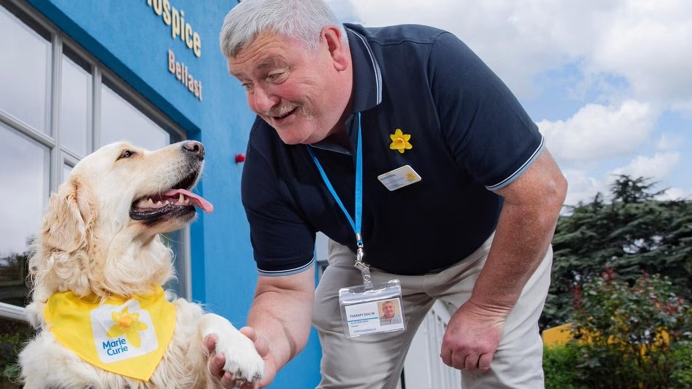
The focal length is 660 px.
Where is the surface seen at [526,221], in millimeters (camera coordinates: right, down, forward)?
(598, 88, 2180)

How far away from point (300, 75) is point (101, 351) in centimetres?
114

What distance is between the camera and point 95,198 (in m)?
2.59

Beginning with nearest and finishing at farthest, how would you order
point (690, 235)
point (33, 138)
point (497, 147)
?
point (497, 147)
point (33, 138)
point (690, 235)

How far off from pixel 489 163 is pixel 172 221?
1237 millimetres

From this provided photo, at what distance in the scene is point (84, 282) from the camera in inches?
93.0

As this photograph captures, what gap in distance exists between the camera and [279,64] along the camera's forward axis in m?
2.16

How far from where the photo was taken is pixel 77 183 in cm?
260

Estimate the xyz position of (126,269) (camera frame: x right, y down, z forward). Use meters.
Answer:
(-0.82, 0.28, 2.46)

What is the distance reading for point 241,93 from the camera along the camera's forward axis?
7.54 m

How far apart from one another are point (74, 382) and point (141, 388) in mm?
223

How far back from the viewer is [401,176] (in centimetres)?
233

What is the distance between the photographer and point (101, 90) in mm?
4957

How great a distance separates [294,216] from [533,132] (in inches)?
37.4

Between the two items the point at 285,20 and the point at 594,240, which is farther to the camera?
the point at 594,240

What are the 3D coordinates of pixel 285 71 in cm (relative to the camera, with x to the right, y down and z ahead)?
(-20, -41, 217)

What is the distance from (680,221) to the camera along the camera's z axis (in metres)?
23.5

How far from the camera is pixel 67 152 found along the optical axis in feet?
14.8

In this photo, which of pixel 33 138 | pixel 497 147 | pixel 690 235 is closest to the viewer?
pixel 497 147

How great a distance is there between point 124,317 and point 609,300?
1006cm

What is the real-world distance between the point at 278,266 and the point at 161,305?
46 centimetres

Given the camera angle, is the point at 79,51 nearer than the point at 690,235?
Yes
